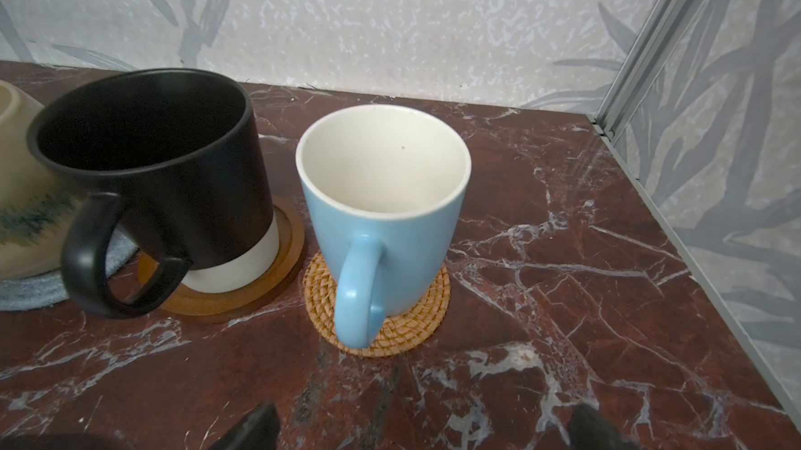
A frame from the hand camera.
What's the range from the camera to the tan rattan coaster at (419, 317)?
roughly 8.4 in
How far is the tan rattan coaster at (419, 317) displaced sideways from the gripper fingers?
0.1 in to the right
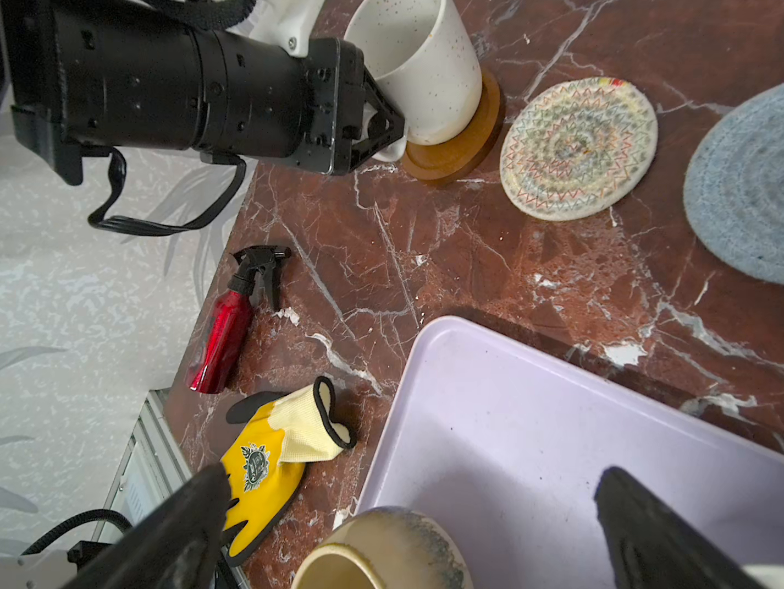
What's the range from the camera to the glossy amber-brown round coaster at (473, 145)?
roughly 12.5 in
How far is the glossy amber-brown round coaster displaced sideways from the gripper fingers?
2.4 in to the right
